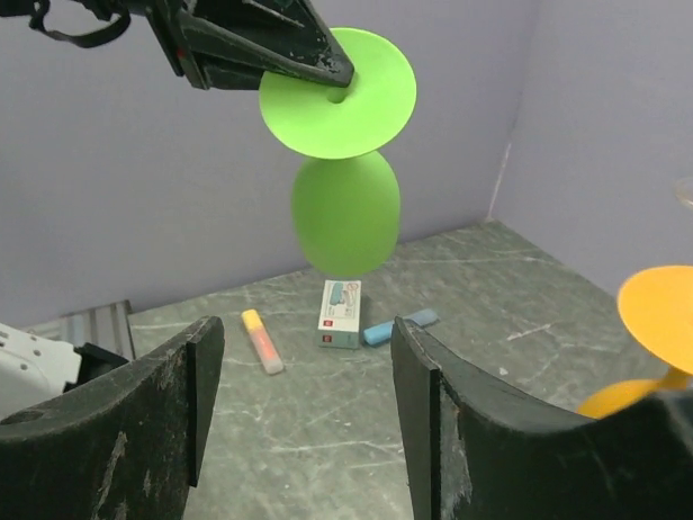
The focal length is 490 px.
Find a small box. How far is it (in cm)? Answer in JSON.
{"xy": [339, 323], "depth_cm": 66.5}
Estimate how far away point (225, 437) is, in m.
0.554
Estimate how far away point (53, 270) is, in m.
0.676
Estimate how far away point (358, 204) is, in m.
0.303
